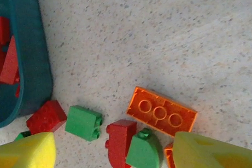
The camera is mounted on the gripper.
- How far apart are the fingertips and the orange plate located at (161, 111) in mm?
- 130 mm
- Give the horizontal offset in the image from the fingertips to the red lego located at (46, 116). Measure in mm.
- left by 83 mm
- how much further does the gripper need to advance to be level with the red lego located at (46, 116)
Measure in mm.
- 143 mm
